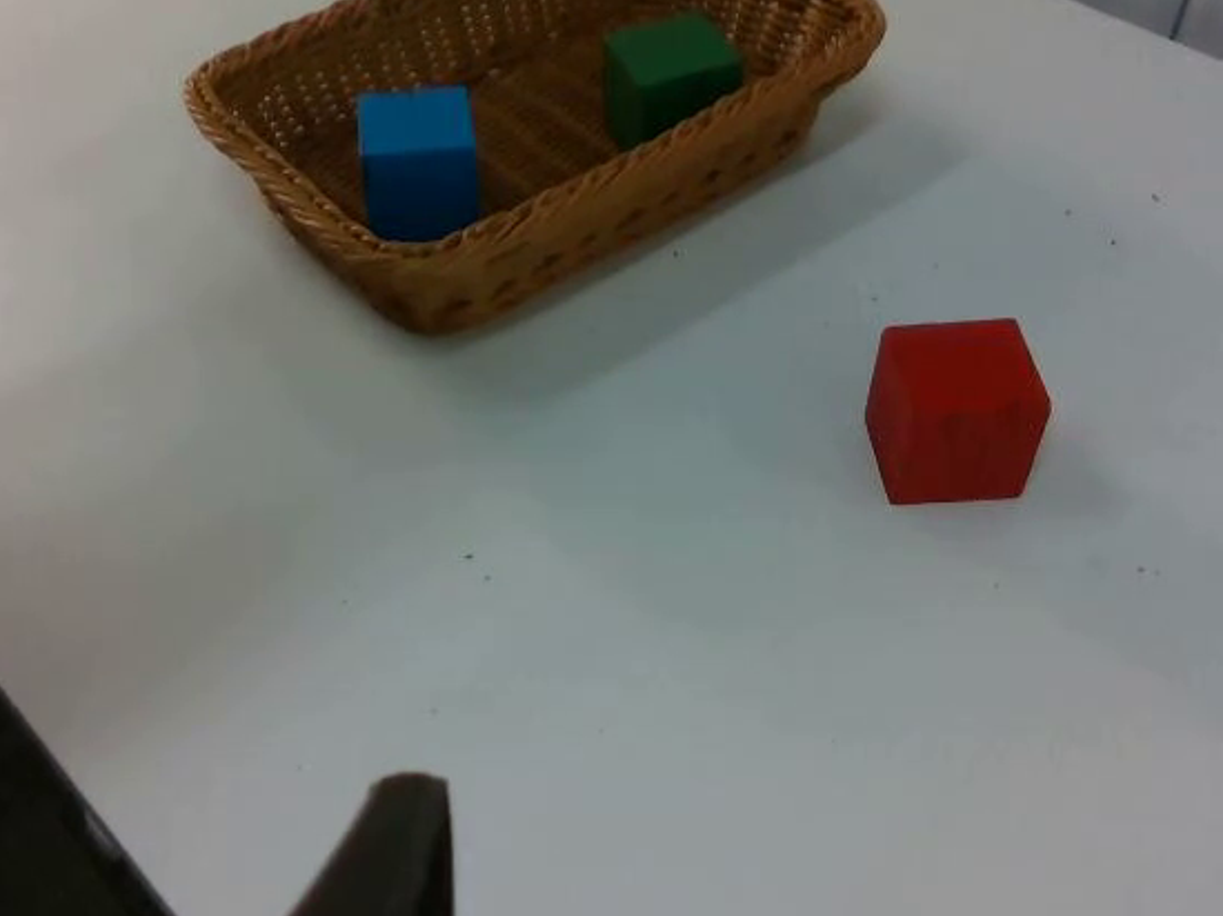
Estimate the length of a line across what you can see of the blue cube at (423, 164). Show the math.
Actual size ≈ 4.8 cm
Endpoints: (363, 170), (474, 160)
Size in the image = √((474 - 363)² + (170 - 160)²) = 111 px
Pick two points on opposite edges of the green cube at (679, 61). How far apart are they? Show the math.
Actual size ≈ 6.1 cm
Endpoints: (605, 99), (726, 38)
Size in the image = √((726 - 605)² + (99 - 38)²) = 136 px
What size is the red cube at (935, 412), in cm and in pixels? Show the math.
Actual size ≈ 7.0 cm
Endpoints: (866, 417), (1050, 406)
Size in the image = √((1050 - 866)² + (417 - 406)²) = 184 px
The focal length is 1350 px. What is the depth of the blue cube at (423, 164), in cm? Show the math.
Depth = focal length · actual size / size in the image = 1350 · 4.8 / 111 = 58.4 cm
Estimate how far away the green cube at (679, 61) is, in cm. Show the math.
Depth = focal length · actual size / size in the image = 1350 · 6.1 / 136 = 60.6 cm
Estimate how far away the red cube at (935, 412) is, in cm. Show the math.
Depth = focal length · actual size / size in the image = 1350 · 7.0 / 184 = 51.4 cm
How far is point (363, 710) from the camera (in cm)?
46.4
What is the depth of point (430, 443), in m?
0.55
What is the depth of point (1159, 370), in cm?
56.1
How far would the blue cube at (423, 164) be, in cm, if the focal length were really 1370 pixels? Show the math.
Depth = focal length · actual size / size in the image = 1370 · 4.8 / 111 = 59.2 cm
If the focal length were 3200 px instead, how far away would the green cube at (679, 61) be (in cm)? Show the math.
Depth = focal length · actual size / size in the image = 3200 · 6.1 / 136 = 143.5 cm
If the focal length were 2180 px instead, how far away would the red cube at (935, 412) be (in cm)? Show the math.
Depth = focal length · actual size / size in the image = 2180 · 7.0 / 184 = 82.9 cm
